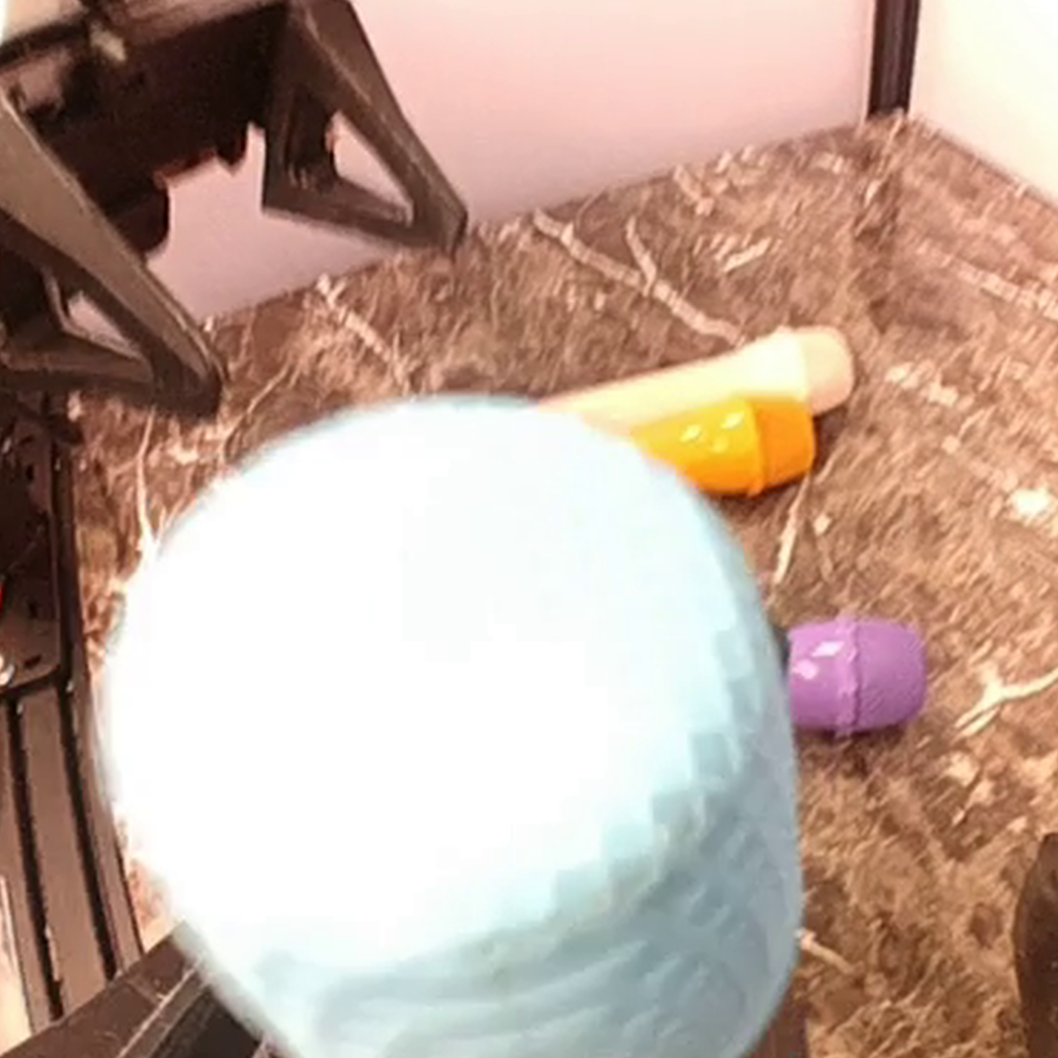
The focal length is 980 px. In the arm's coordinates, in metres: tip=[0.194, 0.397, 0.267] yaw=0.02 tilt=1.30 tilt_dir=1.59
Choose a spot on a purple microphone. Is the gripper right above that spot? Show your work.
Purple microphone: pixel (854, 668)
Where the gripper would land: below the picture
Gap right in the picture ≈ 0.068 m
Gap up in the picture ≈ 0.171 m
Picture right, in the arm's axes = (cos(yaw), sin(yaw)) = (cos(0.02), sin(0.02)) = (1.000, 0.020)
Picture up, in the arm's axes = (-sin(yaw), cos(yaw)) = (-0.020, 1.000)
Move = gap right · picture right + gap up · picture up = 0.068 · (1.000, 0.020) + 0.171 · (-0.020, 1.000) = (0.065, 0.172) m
New position = tip + move = (0.194, 0.397) + (0.065, 0.172) = (0.259, 0.569) m
Length of the move = √(0.065² + 0.172²) = 0.184 m
Lined up (within 0.02 m)? 0.184 ≥ 0.02, so no
